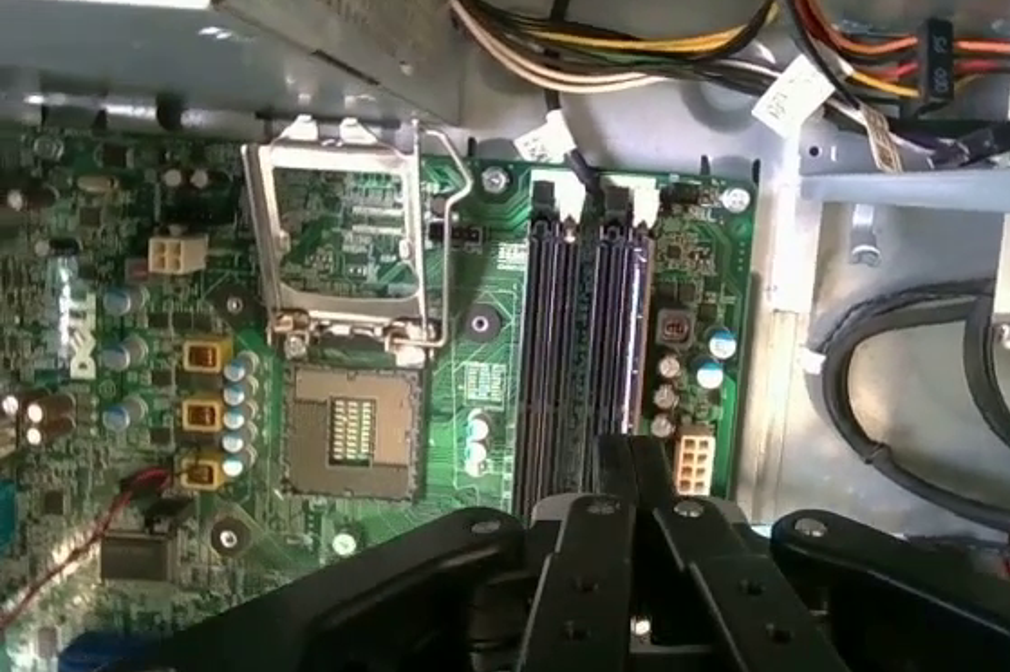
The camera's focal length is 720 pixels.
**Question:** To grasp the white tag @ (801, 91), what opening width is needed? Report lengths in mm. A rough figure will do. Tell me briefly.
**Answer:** 13 millimetres

